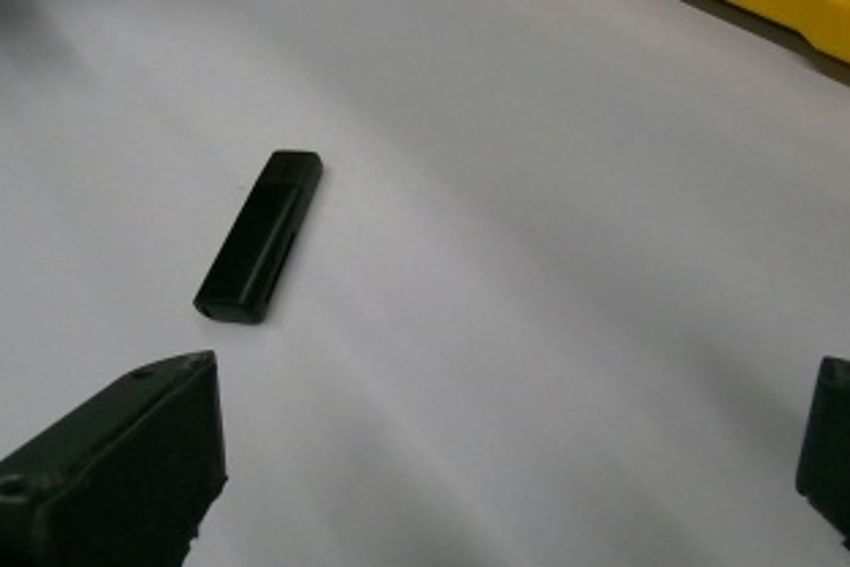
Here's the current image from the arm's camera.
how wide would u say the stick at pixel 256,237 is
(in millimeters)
Looks like 18 mm.

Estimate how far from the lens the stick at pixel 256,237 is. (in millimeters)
165 mm from the camera.

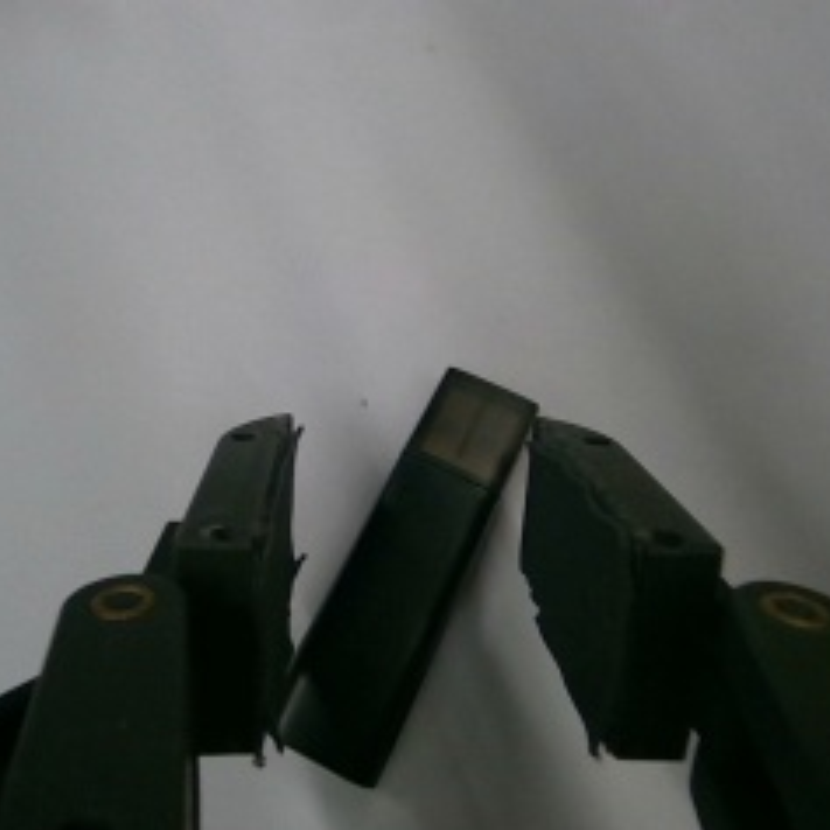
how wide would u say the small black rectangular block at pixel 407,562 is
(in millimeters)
Looks like 15 mm.

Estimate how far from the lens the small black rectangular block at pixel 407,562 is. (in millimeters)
109 mm from the camera.

